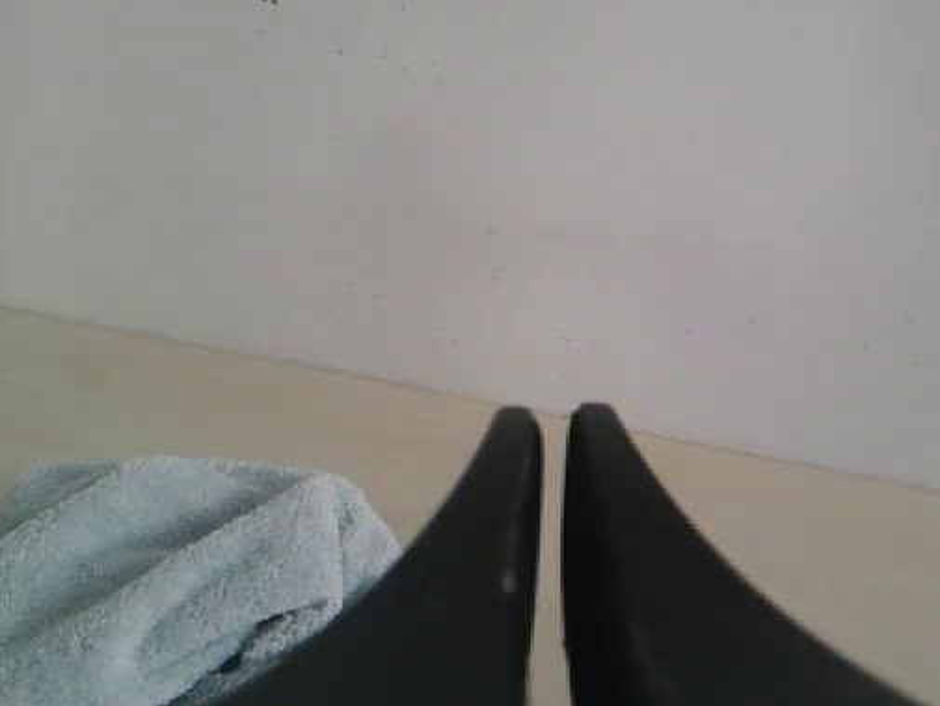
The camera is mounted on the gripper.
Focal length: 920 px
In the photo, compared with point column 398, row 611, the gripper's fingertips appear higher.
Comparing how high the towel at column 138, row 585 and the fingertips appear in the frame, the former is lower.
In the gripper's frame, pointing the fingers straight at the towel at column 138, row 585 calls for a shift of 0.162 m left and 0.184 m down.
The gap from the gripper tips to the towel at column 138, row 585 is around 0.309 m.
